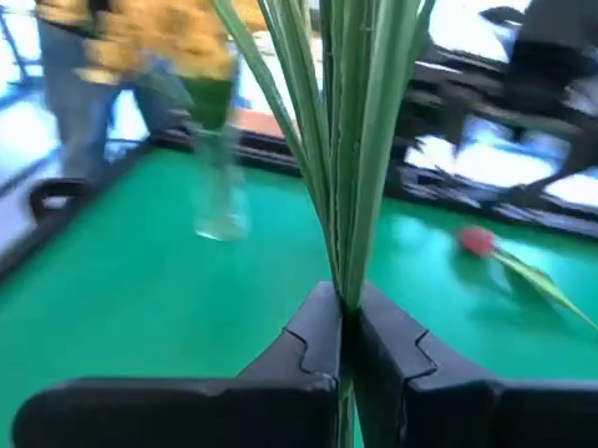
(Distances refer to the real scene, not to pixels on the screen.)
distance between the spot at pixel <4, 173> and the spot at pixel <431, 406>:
2.575 m.
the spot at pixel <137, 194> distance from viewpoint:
0.552 m.
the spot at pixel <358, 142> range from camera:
0.088 m.
